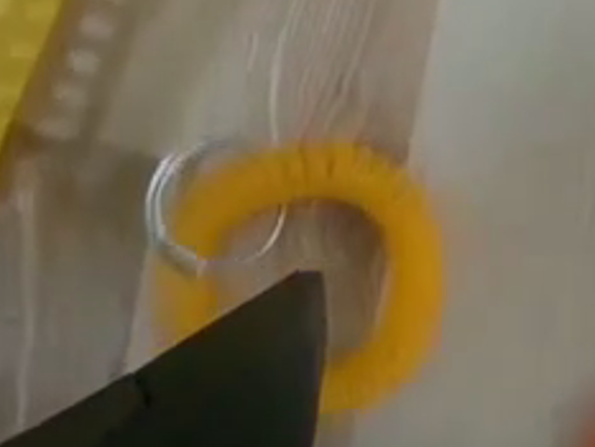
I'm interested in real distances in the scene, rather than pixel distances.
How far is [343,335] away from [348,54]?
2.05 inches

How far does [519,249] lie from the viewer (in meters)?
0.152

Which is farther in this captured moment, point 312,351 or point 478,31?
point 478,31

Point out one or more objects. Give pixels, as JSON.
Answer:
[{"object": "yellow coil", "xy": [307, 269]}]

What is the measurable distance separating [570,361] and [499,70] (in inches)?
2.25

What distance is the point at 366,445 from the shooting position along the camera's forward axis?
16.0 cm

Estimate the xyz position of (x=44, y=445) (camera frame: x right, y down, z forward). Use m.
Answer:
(-0.018, 0.016, 0.067)

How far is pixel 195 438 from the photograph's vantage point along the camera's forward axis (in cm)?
6.7

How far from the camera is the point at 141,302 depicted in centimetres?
16.1

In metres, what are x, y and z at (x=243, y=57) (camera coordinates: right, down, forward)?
(-0.009, -0.030, 0.153)

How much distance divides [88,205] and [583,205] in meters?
0.091

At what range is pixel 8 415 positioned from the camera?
166 mm

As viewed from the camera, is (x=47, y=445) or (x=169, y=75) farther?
(x=169, y=75)

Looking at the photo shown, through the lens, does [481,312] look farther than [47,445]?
Yes

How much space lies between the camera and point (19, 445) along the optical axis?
0.068 metres

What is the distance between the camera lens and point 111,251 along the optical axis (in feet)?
0.525

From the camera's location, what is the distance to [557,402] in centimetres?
15.5

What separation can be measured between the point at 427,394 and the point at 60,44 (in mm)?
93
